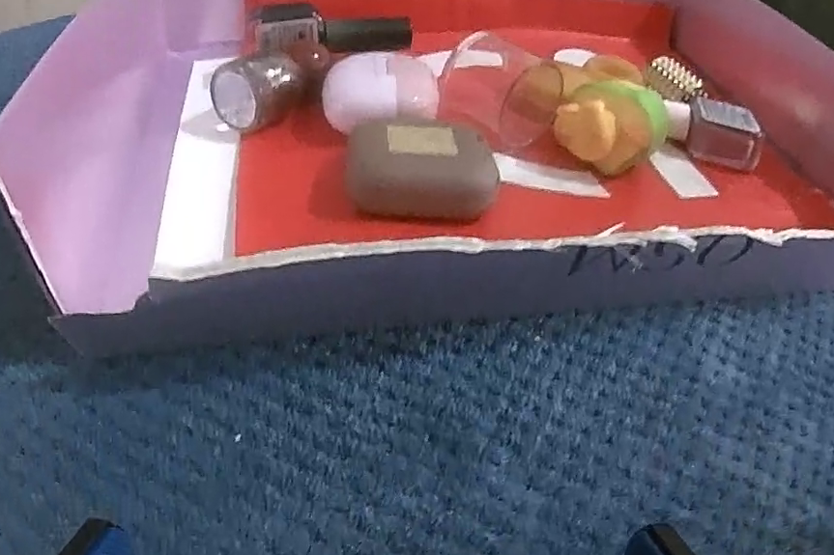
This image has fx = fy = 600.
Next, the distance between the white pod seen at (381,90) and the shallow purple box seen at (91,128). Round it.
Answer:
11 centimetres
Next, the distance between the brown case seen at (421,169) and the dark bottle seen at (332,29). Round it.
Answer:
12 centimetres
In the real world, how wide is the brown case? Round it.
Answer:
5 centimetres
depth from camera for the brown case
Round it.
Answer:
18 centimetres
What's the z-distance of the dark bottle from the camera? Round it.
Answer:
25 centimetres
